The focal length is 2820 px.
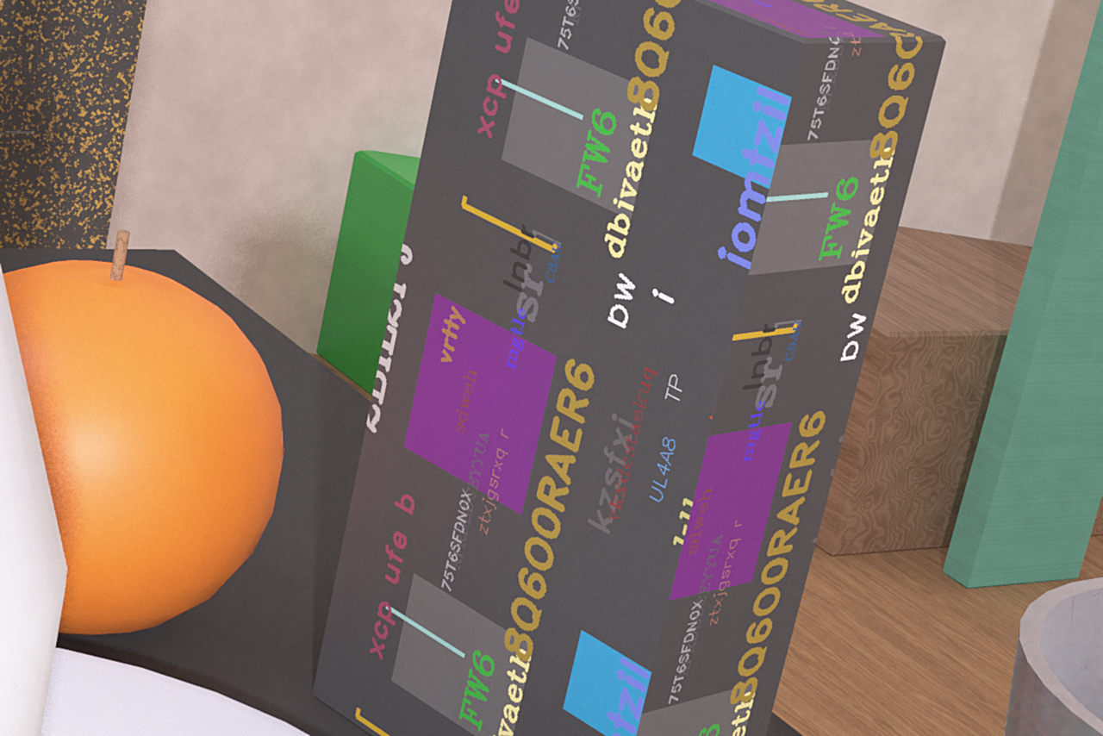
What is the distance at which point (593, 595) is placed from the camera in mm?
523

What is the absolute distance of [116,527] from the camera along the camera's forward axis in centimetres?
54.9

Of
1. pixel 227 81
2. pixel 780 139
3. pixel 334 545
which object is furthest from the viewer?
pixel 227 81

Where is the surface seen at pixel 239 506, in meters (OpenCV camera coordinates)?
(-0.063, 0.028, 0.566)

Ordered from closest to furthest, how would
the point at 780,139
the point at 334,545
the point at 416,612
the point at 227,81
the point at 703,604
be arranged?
the point at 780,139 < the point at 703,604 < the point at 416,612 < the point at 334,545 < the point at 227,81

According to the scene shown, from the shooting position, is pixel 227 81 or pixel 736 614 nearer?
pixel 736 614

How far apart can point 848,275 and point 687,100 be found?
45 millimetres

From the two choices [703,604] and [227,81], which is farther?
[227,81]

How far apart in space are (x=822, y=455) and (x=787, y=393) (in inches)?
0.84

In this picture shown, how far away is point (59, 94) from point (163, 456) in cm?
34.9

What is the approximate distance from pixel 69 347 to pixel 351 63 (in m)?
2.386

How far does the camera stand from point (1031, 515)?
2777 millimetres

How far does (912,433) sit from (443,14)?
651mm

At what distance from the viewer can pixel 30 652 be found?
0.273 metres

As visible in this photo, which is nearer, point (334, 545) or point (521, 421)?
point (521, 421)

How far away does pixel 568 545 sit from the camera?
52.7 cm

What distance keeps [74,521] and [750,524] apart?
0.433 ft

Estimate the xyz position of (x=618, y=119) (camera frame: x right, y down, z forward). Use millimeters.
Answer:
(12, -45, 508)

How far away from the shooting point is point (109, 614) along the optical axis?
22.17 inches

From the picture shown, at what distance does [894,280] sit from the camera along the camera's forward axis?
9.443 ft

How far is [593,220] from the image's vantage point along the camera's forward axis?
51.4 centimetres

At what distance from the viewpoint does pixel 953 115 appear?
3.057 m

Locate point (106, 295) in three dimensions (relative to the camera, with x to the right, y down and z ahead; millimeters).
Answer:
(-89, -15, 564)
